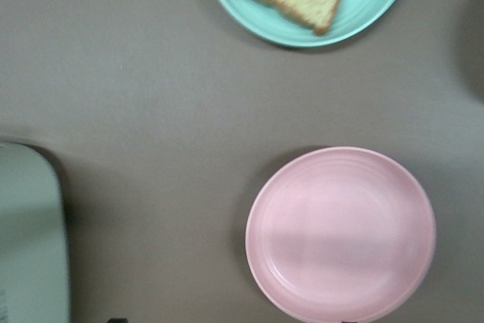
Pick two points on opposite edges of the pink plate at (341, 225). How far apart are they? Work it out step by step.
Real size ≈ 20.1 cm
Edge pixels: (246, 236), (434, 236)
Size in the image = 434 - 246 = 188 px
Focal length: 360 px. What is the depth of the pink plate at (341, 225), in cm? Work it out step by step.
Distance from the camera = focal length × real size / size in the image = 360 × 20.1 / 188 = 38.5 cm
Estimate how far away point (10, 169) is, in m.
0.32
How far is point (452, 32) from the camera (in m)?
0.36
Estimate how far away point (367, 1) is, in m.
0.34
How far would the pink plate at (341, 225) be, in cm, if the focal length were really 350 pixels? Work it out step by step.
Distance from the camera = focal length × real size / size in the image = 350 × 20.1 / 188 = 37.4 cm
